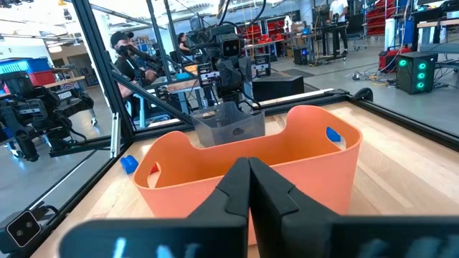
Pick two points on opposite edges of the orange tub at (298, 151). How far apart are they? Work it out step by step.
Actual size: about 26.0 cm
Edge pixels: (139, 163), (357, 159)
Size in pixels = sqrt((357 - 139)^2 + (163 - 159)^2) = 218 px
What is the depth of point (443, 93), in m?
2.858
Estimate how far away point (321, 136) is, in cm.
36.1
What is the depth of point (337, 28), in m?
5.181
